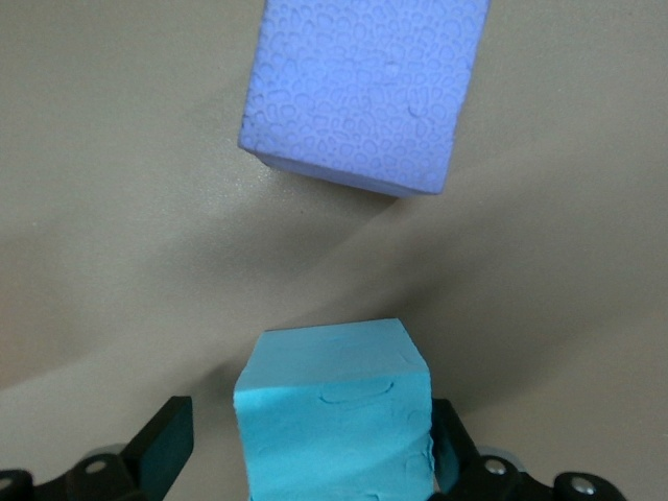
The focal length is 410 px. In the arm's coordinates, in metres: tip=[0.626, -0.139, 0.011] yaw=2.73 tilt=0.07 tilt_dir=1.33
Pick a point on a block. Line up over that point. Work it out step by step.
Block: pixel (332, 399)
Spot straight below the gripper: (311, 407)
Offset right in the image ≈ 0.009 m
Offset up in the image ≈ 0.025 m
Image right, in the arm's axes = (cos(yaw), sin(yaw)) = (cos(2.73), sin(2.73)) = (-0.916, 0.400)
Image up, in the arm's axes = (-sin(yaw), cos(yaw)) = (-0.400, -0.916)
Move = offset right × image right + offset up × image up = 0.009 × (-0.916, 0.400) + 0.025 × (-0.400, -0.916) = (-0.018, -0.019) m
Goal = tip + move = (0.626, -0.139) + (-0.018, -0.019) = (0.608, -0.158) m
Distance to move = √((-0.018)² + (-0.019)²) = 0.026 m
Already lined up (within 0.02 m)? 0.026 ≥ 0.02, so no
